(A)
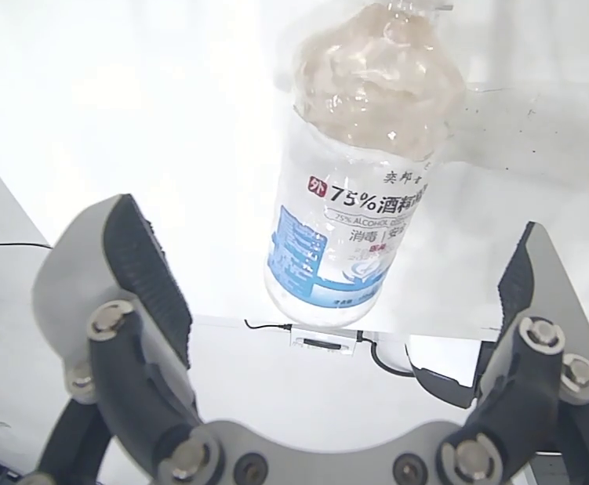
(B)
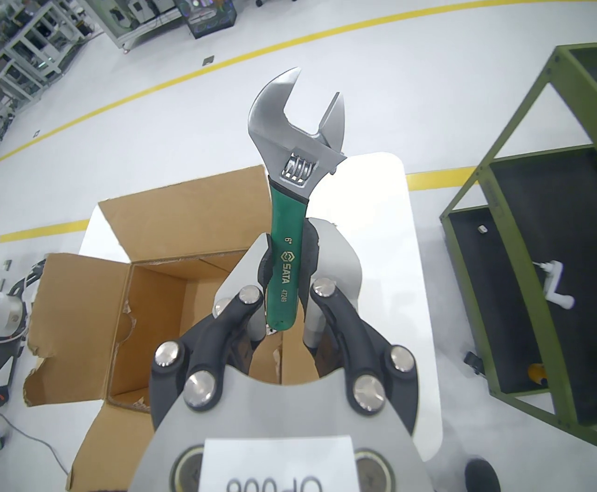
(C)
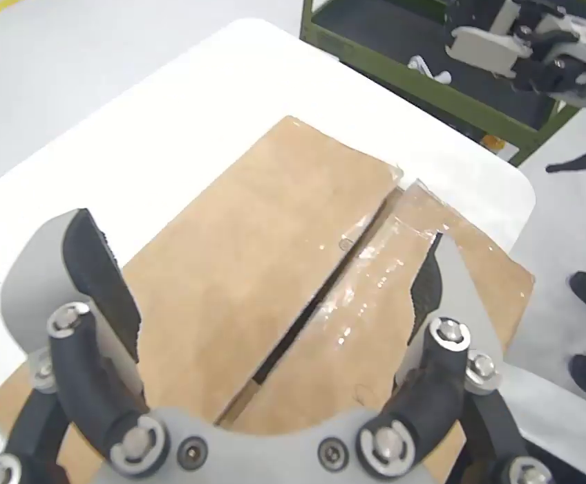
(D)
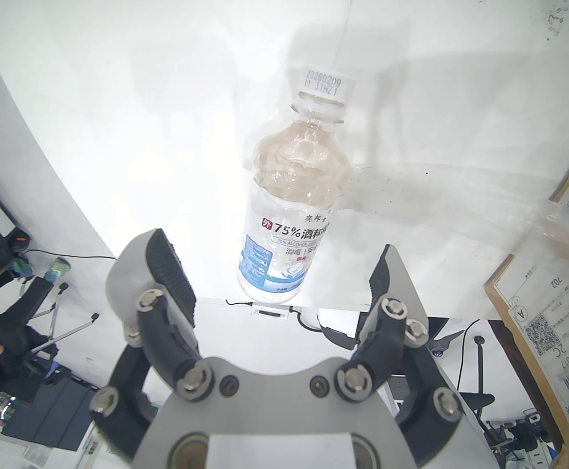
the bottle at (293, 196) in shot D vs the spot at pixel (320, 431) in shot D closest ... spot at pixel (320, 431) in shot D
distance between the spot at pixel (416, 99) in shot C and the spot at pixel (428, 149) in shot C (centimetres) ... 46
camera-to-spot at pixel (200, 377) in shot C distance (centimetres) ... 21
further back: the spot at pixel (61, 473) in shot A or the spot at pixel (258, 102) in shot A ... spot at pixel (258, 102) in shot A
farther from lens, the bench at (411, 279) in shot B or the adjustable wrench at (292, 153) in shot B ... bench
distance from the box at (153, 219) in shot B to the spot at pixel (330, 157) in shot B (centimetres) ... 34
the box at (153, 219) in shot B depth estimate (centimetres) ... 35
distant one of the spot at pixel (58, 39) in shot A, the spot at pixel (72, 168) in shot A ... spot at pixel (72, 168) in shot A
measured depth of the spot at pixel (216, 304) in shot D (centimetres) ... 151
